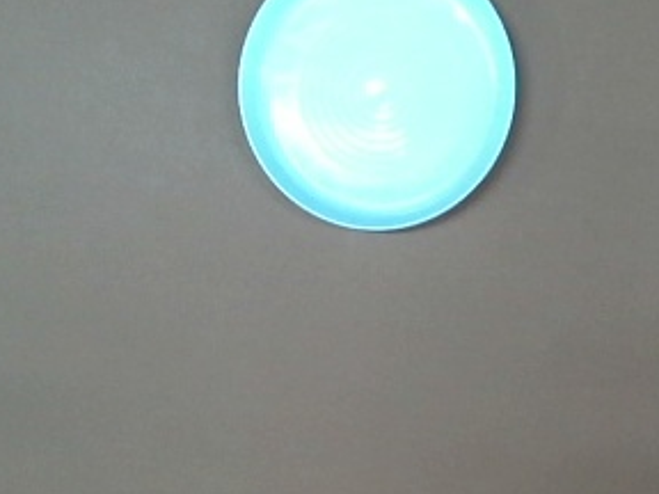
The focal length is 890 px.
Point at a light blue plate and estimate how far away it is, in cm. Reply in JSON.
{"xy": [374, 60], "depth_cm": 59.7}
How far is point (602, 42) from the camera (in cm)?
59.0
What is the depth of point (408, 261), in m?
0.622
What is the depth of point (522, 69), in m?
0.597
